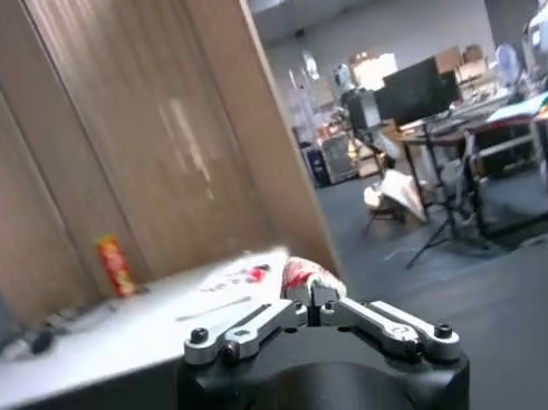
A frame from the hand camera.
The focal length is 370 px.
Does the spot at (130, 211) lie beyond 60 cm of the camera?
Yes
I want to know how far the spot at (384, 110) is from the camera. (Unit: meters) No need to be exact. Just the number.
2.93
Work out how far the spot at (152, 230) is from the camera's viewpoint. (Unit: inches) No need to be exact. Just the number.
56
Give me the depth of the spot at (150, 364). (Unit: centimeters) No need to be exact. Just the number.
71
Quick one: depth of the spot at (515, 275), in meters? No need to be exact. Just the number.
0.53
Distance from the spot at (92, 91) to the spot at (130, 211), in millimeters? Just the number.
438
